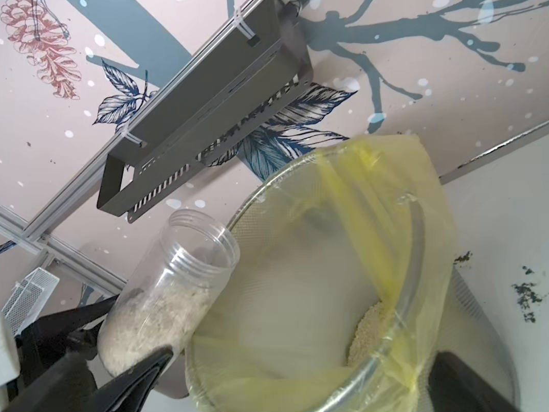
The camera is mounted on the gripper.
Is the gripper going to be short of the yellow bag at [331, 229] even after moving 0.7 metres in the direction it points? No
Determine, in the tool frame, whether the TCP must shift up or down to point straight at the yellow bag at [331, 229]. Move the gripper down.
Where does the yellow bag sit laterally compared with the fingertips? About 0.091 metres right.
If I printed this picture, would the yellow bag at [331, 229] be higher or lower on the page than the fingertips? The yellow bag at [331, 229] is higher in the picture.
